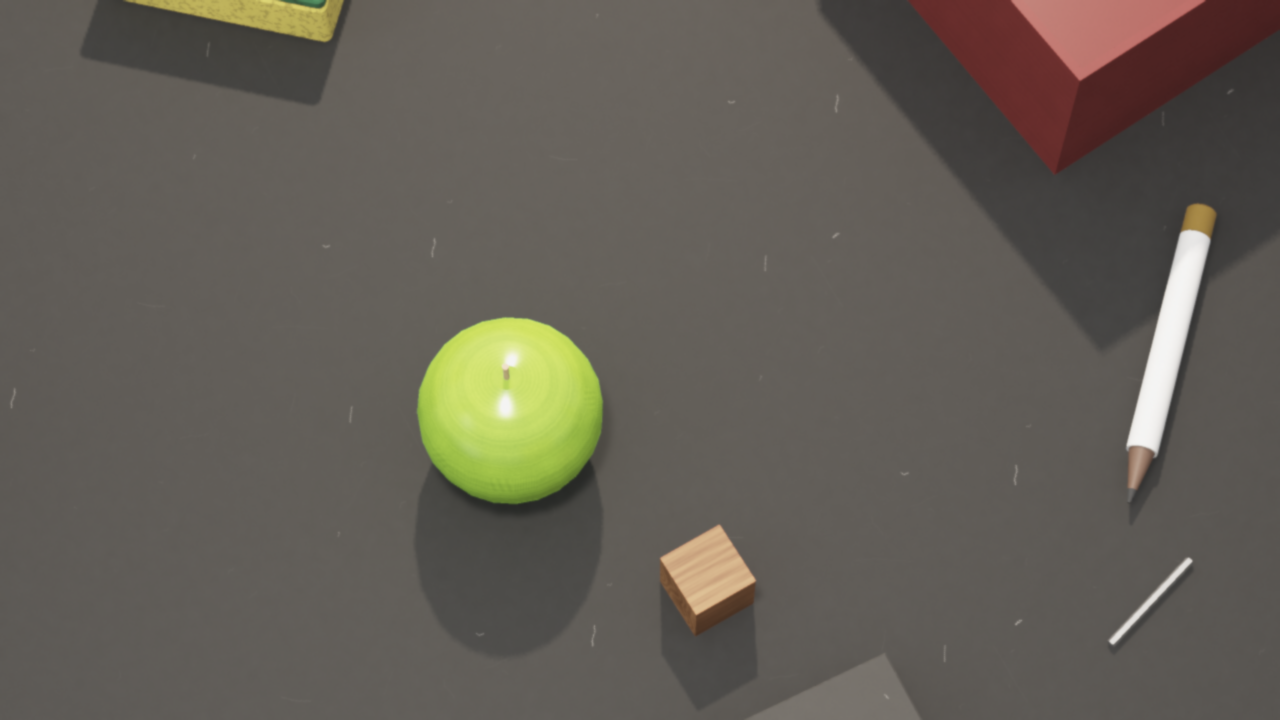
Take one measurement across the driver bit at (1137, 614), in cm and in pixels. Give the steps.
True size ≈ 4.6 cm
Opposite edges: (1109, 644), (1190, 560)
Size in pixels = √((1190 - 1109)² + (644 - 560)²) = 117 px
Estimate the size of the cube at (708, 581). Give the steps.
True size ≈ 3.3 cm
Opposite edges: (686, 543), (728, 617)
Size in pixels = √((728 - 686)² + (617 - 543)²) = 85 px
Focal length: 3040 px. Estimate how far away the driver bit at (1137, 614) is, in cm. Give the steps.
Distance from the camera = focal length × true size / size in pixels = 3040 × 4.6 / 117 = 119.5 cm
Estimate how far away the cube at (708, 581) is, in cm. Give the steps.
Distance from the camera = focal length × true size / size in pixels = 3040 × 3.3 / 85 = 118.0 cm
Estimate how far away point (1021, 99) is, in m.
1.213
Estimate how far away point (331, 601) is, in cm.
115.5
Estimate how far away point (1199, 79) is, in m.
1.241
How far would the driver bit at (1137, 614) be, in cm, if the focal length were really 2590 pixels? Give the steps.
Distance from the camera = focal length × true size / size in pixels = 2590 × 4.6 / 117 = 101.8 cm
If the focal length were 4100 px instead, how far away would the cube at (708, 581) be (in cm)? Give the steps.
Distance from the camera = focal length × true size / size in pixels = 4100 × 3.3 / 85 = 159.2 cm
